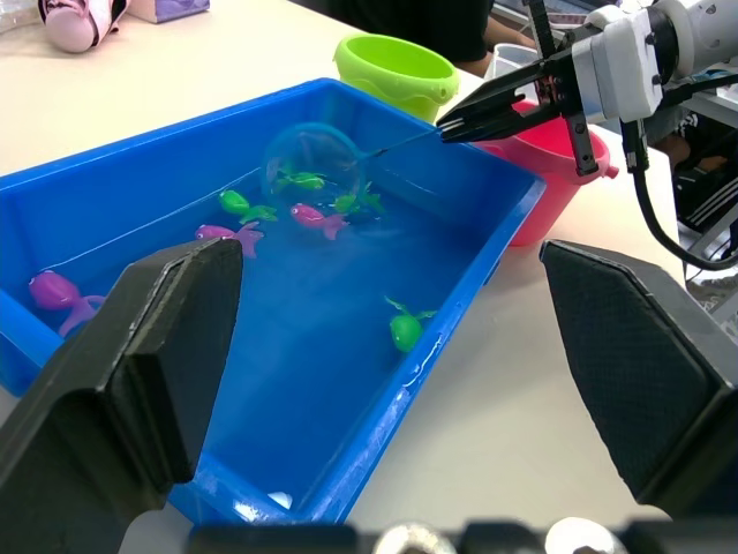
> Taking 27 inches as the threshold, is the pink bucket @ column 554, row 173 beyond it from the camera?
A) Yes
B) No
B) No
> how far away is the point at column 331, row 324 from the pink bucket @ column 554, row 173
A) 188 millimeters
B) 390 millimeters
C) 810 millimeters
A) 188 millimeters
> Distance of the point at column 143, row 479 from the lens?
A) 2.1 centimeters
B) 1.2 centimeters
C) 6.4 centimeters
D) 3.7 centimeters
C) 6.4 centimeters
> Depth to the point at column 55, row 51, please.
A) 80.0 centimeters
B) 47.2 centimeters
B) 47.2 centimeters
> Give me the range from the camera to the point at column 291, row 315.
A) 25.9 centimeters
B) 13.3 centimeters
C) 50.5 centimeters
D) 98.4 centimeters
A) 25.9 centimeters
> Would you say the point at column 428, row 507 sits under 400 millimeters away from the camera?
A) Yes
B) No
A) Yes
